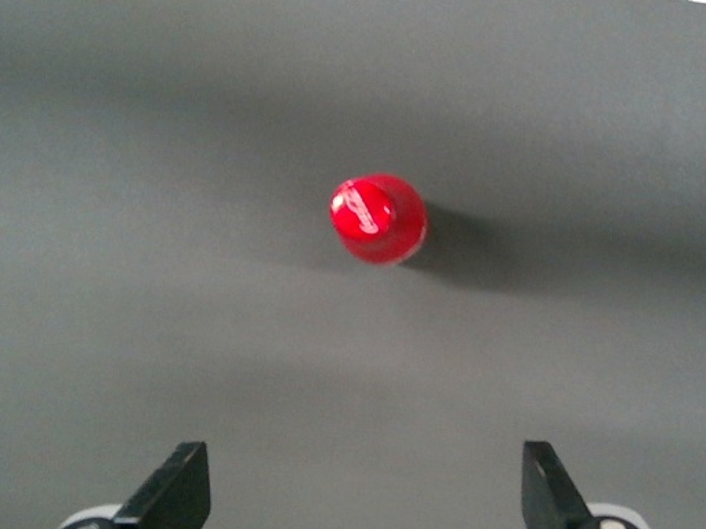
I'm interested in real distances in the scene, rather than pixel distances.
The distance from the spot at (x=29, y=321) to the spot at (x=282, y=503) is 25.3 cm.
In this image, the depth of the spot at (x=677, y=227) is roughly 38.4 cm.
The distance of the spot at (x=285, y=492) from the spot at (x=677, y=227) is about 36.8 cm.
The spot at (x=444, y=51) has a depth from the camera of 40.2 cm.
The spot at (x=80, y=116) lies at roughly 44.0 cm from the camera.
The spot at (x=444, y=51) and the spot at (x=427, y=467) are 32.2 cm apart.
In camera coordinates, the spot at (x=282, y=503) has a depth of 42.7 cm.
